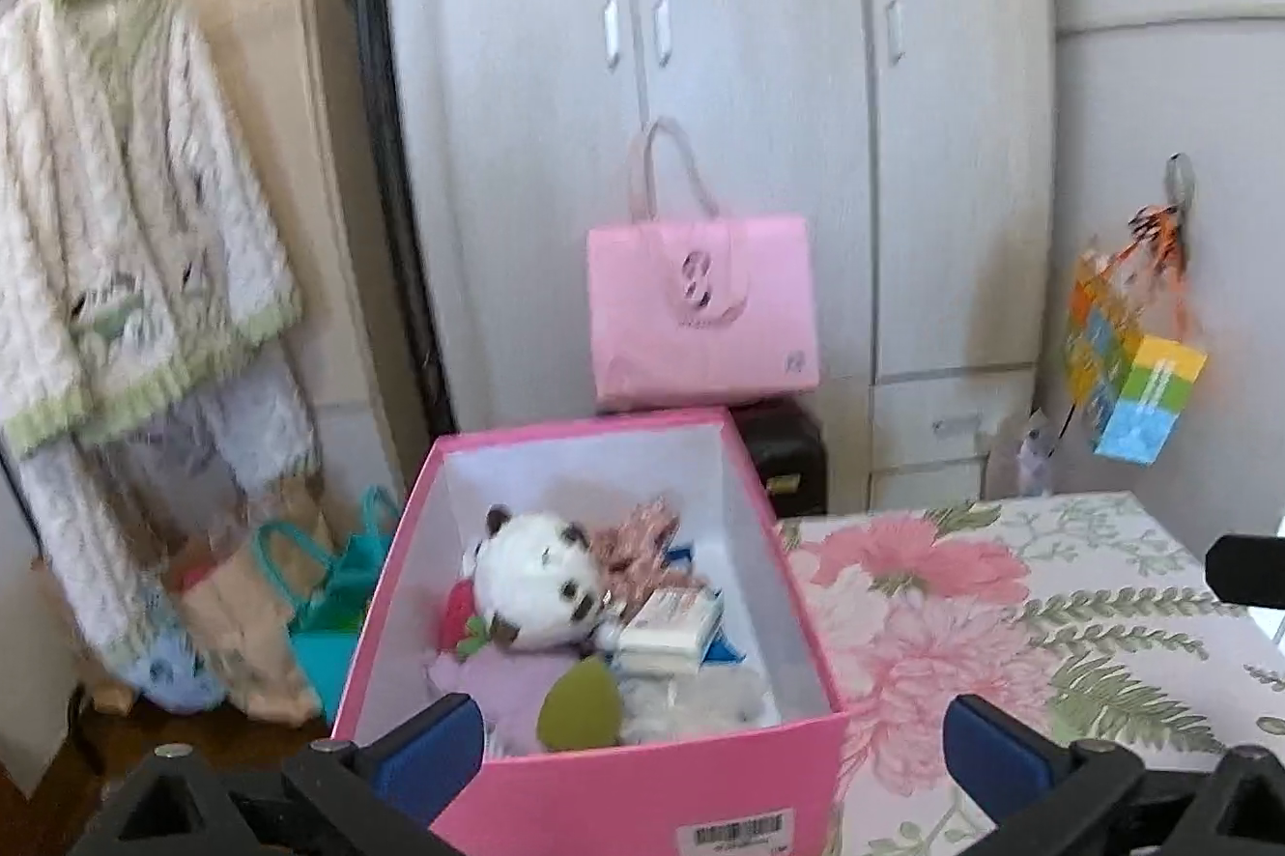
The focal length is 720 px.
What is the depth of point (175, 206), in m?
0.749
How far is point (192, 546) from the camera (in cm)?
102.9
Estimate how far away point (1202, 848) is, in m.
0.057
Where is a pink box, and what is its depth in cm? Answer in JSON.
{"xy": [619, 819], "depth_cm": 27.0}
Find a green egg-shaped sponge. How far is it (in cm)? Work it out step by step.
Pixel: (582, 710)
Edge pixels: (541, 708), (620, 700)
Apparent size = √((620 - 541)² + (708 - 700)²) = 79 px
Real size ≈ 3.9 cm
Depth = focal length × real size / apparent size = 720 × 3.9 / 79 = 35.5 cm
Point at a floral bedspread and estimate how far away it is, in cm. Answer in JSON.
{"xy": [1065, 610], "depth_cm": 46.2}
